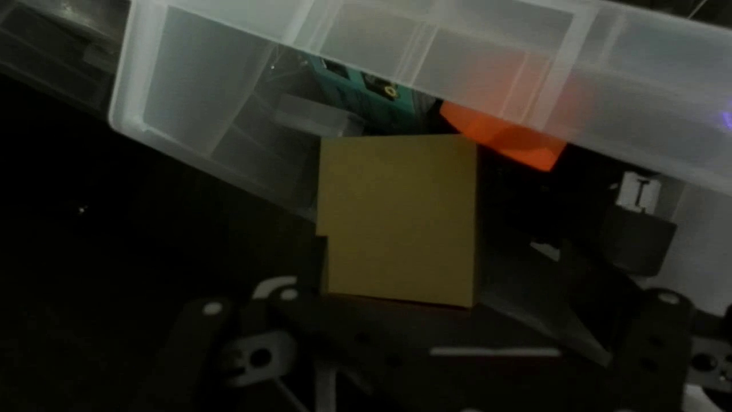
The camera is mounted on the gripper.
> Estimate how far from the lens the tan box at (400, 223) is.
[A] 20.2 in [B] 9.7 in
[B]
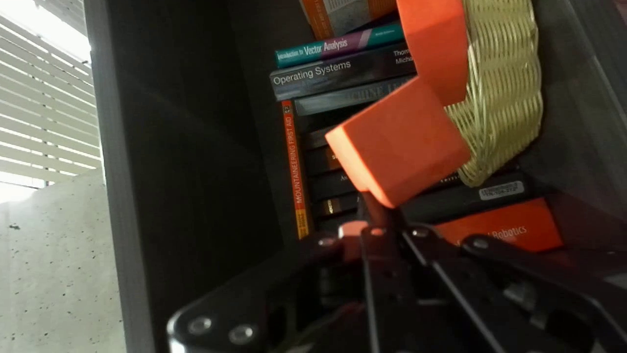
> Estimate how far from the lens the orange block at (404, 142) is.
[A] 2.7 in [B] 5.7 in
[B]
